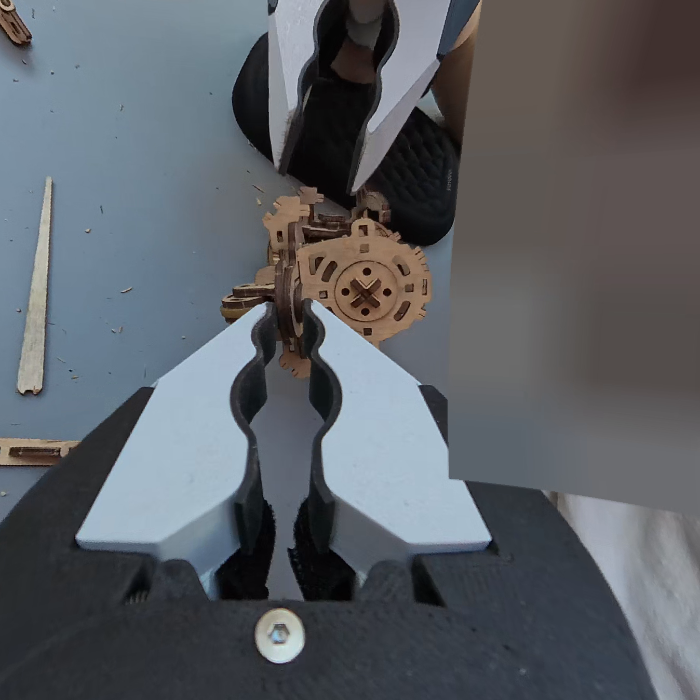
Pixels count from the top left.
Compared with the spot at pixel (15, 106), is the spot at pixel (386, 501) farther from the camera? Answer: No.
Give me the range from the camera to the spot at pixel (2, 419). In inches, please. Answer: Approx. 5.7 inches.
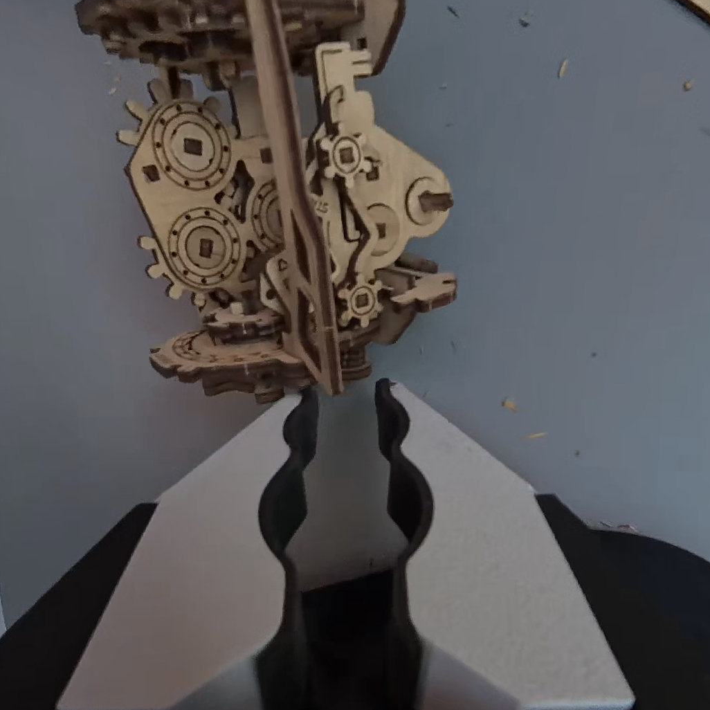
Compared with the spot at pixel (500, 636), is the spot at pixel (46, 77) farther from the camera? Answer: Yes.
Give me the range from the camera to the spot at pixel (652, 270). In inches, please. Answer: Approx. 6.1 inches.
